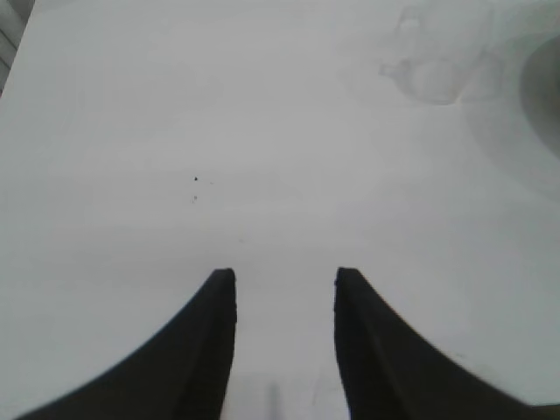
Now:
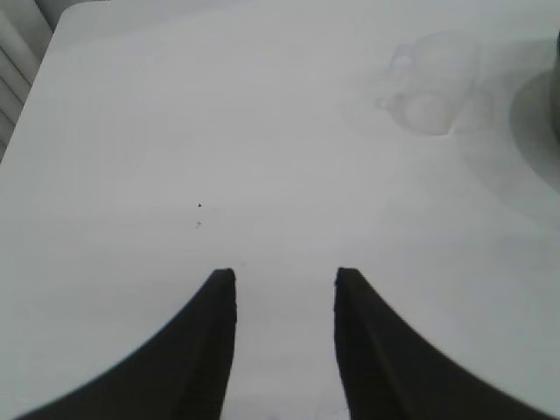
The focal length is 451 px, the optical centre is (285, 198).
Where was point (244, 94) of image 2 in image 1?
[241, 58]
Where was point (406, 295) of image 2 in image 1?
[407, 271]
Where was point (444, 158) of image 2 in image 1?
[449, 129]
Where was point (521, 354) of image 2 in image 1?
[523, 332]
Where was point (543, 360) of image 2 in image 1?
[544, 337]
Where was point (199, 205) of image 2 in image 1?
[196, 178]
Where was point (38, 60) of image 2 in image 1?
[23, 20]
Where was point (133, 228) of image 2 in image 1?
[127, 201]
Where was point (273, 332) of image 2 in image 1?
[272, 308]
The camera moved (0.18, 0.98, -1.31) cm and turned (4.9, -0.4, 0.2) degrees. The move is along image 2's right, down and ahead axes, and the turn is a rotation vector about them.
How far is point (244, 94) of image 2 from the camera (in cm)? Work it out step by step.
In image 1: (241, 58)
Lens distortion: small
Corrected for the turn = (241, 58) rotated by (-4.9, 0.4, -0.2) degrees = (245, 100)
Parallax in y = 100 - 94 = 6 px, too small to triangulate
Depth ≈ 49.0 cm
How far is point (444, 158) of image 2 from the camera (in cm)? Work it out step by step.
In image 1: (449, 129)
Lens distortion: small
Corrected for the turn = (449, 129) rotated by (-4.9, 0.4, -0.2) degrees = (451, 167)
Parallax in y = 167 - 158 = 9 px, too small to triangulate
Depth ≈ 43.1 cm
